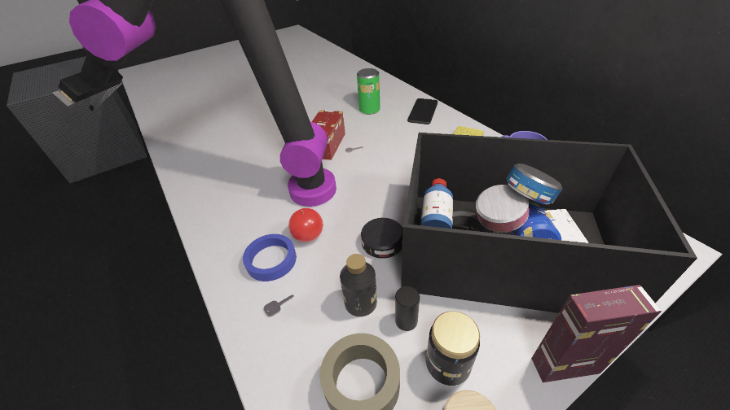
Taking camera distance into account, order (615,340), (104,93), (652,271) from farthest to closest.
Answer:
1. (104,93)
2. (652,271)
3. (615,340)

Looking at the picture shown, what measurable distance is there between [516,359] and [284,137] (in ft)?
1.88

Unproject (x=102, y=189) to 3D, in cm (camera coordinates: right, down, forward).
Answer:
(-143.7, -8.7, 195.9)

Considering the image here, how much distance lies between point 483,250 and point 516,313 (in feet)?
0.52

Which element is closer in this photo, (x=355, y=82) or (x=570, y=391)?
(x=570, y=391)

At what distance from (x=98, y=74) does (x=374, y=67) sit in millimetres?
931

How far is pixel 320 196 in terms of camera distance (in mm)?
804

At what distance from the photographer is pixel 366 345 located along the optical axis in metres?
0.53

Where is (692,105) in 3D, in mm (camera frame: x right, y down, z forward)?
(790, -241, 863)

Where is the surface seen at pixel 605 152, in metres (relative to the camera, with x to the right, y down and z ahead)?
(0.441, -0.096, 0.656)

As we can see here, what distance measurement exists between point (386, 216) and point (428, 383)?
0.35 metres

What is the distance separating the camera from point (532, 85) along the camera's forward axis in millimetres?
1200

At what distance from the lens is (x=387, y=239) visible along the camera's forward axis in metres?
0.69

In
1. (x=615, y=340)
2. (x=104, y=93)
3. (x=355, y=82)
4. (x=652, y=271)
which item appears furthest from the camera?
(x=355, y=82)

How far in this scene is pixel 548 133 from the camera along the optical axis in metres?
1.22

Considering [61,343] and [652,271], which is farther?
[61,343]

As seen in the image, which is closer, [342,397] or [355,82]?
[342,397]

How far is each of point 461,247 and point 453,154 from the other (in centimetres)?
25.4

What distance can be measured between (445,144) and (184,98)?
1.01 meters

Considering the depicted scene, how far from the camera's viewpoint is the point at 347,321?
608mm

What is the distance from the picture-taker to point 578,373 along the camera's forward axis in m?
0.51

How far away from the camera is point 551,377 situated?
508mm

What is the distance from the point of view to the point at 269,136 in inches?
41.43
